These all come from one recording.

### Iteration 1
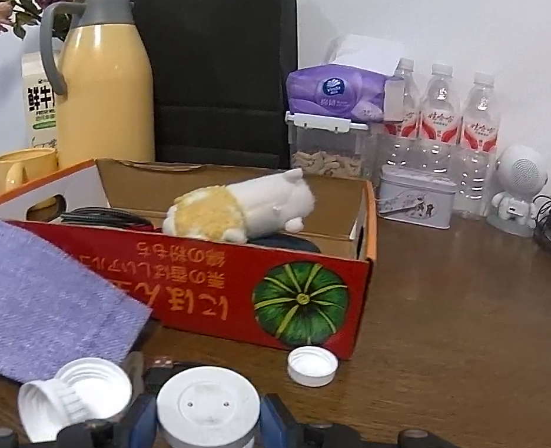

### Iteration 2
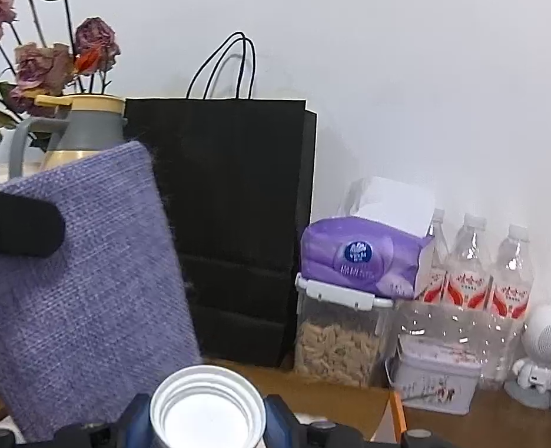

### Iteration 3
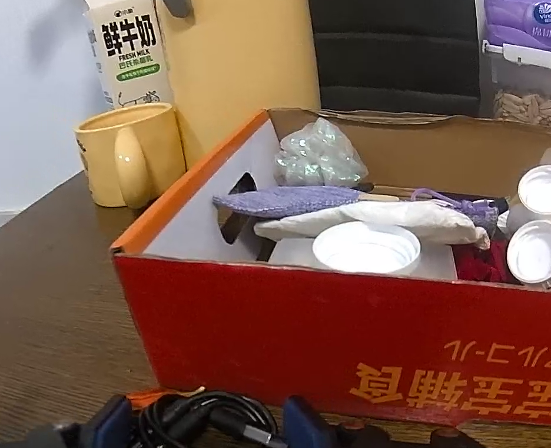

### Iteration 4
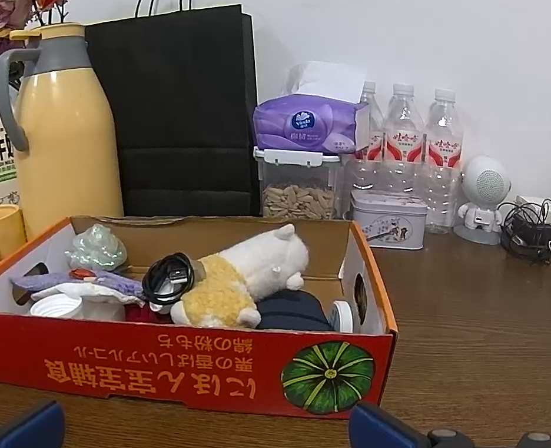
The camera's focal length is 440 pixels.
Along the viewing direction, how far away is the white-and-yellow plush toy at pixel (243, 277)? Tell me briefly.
The white-and-yellow plush toy at pixel (243, 277) sits about 330 millimeters away.
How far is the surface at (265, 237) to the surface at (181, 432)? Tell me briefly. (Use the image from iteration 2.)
It comes to 397 millimeters.
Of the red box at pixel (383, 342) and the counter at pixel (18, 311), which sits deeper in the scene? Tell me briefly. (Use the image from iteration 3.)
The counter lies farther out.
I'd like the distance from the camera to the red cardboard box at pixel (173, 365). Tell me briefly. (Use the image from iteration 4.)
About 263 millimeters from the camera.
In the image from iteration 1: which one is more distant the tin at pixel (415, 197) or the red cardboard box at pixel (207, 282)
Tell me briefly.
The tin.
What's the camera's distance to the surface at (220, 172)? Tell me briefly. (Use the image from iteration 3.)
Roughly 242 millimeters from the viewpoint.
